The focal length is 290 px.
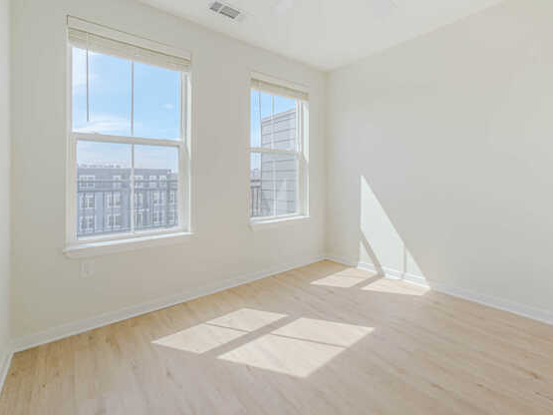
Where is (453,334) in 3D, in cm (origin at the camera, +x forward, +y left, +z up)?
(218, -138, -99)

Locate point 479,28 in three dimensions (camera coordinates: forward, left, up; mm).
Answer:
(2606, -1891, 1663)

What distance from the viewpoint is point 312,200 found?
4054mm

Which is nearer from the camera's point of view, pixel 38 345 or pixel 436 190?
pixel 38 345

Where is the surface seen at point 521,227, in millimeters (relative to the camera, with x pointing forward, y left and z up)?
(2454, -2156, -179)

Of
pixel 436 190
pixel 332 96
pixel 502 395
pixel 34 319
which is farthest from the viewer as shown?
pixel 332 96

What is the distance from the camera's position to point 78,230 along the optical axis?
7.68 feet

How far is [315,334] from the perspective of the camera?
2215 mm

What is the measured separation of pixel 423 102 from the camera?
3048 millimetres

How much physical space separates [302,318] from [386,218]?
66.7 inches

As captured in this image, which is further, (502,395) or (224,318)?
(224,318)

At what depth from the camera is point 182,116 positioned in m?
2.85

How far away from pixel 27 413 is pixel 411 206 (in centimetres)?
346

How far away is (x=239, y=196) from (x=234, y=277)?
925 millimetres

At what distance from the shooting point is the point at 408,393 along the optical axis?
5.21 ft

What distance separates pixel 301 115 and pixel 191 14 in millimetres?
1805

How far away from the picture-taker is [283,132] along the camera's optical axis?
12.5 ft

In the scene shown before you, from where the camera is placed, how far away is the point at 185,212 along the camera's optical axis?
2.89 meters

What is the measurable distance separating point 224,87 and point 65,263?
7.10 ft

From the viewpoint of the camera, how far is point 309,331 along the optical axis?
7.41ft

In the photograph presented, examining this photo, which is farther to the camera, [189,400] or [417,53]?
[417,53]

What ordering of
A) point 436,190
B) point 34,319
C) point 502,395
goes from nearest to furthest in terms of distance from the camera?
point 502,395
point 34,319
point 436,190

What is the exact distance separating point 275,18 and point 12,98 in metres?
2.21
